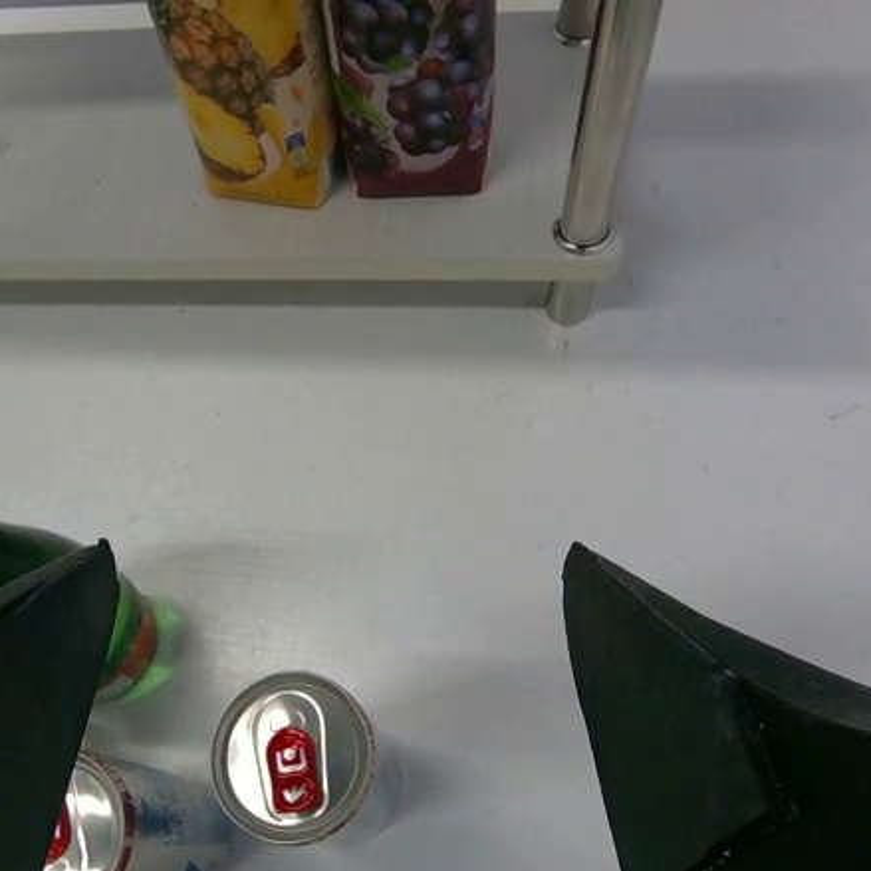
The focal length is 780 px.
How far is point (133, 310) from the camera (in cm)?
49.6
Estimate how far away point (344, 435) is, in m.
0.441
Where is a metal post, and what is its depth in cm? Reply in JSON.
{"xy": [618, 54], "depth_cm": 30.2}
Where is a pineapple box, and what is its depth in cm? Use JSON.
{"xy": [248, 60], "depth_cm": 34.6}
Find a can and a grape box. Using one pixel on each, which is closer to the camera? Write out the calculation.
Can: at (304, 772), depth ≈ 24.0 cm
Grape box: at (411, 60), depth ≈ 34.5 cm
Comparison: 24.0 < 34.5
Closer: can
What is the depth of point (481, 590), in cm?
39.5
